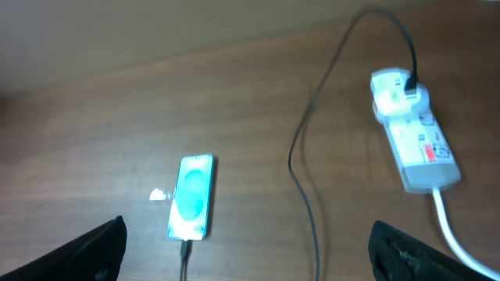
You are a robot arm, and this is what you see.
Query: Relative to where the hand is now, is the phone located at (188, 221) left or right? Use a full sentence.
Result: Relative to the gripper, the phone located at (188, 221) is on the left.
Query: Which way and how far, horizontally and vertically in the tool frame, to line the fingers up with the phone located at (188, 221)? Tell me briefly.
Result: Shift 9.8cm to the left and 22.2cm down.
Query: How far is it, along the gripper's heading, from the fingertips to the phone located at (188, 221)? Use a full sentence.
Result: The gripper's remaining advance to be level with the phone located at (188, 221) is 24.9cm.
